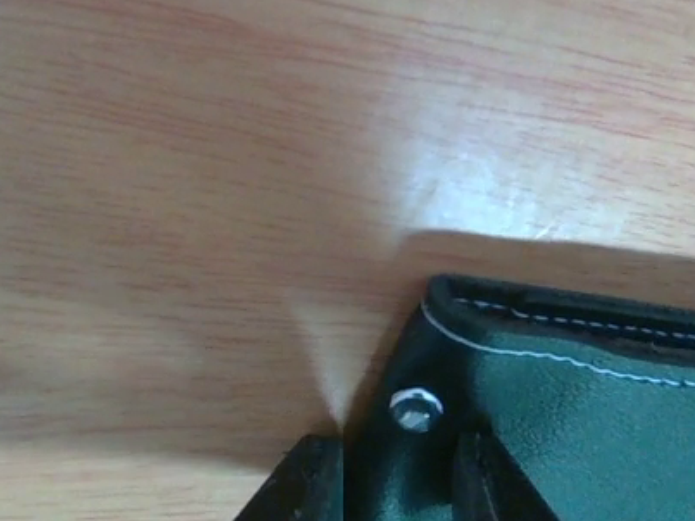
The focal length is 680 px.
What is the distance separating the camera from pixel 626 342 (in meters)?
0.086

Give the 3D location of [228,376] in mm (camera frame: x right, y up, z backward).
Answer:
(-15, -14, -86)

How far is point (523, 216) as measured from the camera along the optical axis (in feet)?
0.265

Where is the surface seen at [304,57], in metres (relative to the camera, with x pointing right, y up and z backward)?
(-0.004, 0.019, -0.064)

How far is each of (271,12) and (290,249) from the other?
1.05 inches

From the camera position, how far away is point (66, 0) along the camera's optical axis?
5.7cm

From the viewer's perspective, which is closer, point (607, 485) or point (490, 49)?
point (490, 49)

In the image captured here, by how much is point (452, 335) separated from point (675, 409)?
1.38 inches

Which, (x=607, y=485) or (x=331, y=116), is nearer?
(x=331, y=116)

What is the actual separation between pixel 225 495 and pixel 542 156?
0.066 m

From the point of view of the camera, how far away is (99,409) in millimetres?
85

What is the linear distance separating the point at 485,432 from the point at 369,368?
17 mm

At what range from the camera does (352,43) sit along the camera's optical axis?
6.4cm

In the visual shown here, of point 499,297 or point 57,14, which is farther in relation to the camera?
point 499,297

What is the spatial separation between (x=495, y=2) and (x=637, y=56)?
19mm

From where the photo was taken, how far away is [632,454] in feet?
0.304

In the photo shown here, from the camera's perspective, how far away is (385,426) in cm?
8.6

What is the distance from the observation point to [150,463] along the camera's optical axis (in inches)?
3.66

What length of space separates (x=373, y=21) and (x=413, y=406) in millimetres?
46

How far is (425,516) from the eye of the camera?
95mm

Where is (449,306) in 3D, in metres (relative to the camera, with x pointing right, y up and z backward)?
(0.012, -0.005, -0.079)
